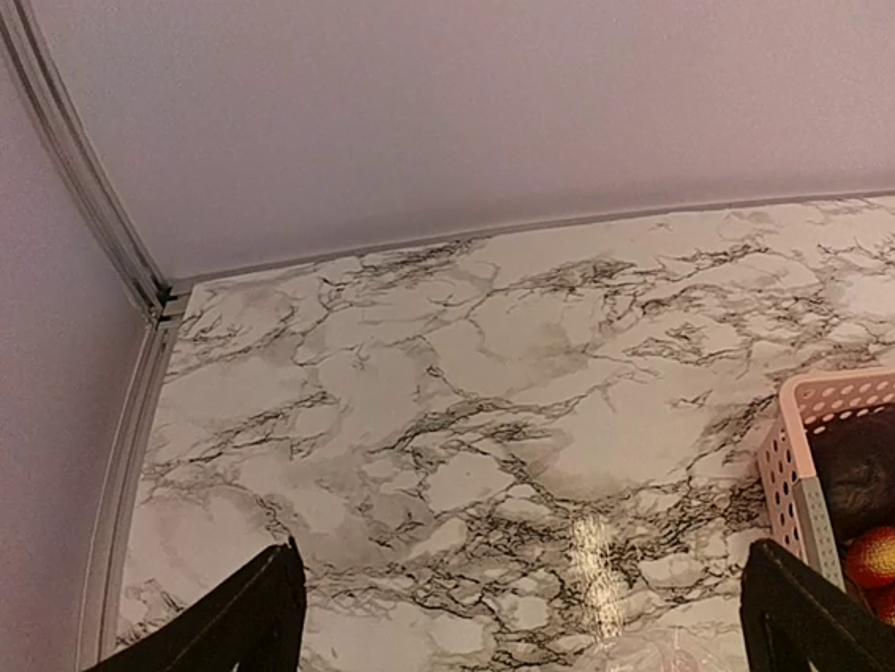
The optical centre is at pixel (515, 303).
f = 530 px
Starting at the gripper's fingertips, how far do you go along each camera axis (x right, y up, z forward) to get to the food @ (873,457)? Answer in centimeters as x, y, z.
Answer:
[20.8, -3.7, 16.2]
